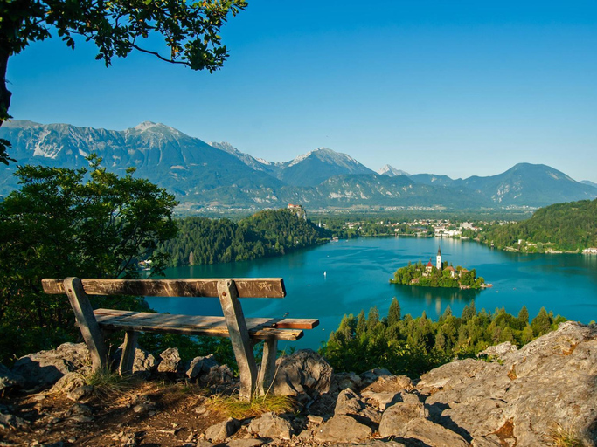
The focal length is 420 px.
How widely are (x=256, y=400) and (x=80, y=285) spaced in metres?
1.83

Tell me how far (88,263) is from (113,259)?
16.5 inches

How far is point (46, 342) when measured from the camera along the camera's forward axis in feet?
17.4

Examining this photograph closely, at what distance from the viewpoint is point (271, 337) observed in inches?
131

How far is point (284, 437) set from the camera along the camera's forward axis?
2.84 meters

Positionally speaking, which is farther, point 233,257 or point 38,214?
point 233,257

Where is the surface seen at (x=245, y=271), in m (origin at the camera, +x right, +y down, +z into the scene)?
(-7.75, 7.05, 60.44)

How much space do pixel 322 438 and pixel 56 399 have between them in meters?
2.21

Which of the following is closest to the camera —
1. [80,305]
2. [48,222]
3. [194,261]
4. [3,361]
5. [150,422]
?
[150,422]

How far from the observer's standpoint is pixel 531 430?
268cm

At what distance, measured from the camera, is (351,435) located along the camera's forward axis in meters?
2.79

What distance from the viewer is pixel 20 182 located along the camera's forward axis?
22.7 feet

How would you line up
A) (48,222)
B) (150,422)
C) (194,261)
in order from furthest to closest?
(194,261), (48,222), (150,422)

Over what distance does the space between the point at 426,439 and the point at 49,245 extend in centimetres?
582

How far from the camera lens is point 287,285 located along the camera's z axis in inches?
1967

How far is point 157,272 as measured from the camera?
7.39 meters

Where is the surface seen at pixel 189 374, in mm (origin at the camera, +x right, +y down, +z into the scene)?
(-1167, 1619, 4441)

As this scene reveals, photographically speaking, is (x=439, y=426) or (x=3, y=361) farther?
(x=3, y=361)

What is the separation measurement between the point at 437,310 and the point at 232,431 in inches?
1626

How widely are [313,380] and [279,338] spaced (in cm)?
118

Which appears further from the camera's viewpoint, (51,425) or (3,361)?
(3,361)

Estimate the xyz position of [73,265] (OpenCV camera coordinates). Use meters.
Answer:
(-3.44, 0.65, 6.36)

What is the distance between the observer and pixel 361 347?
26.4ft
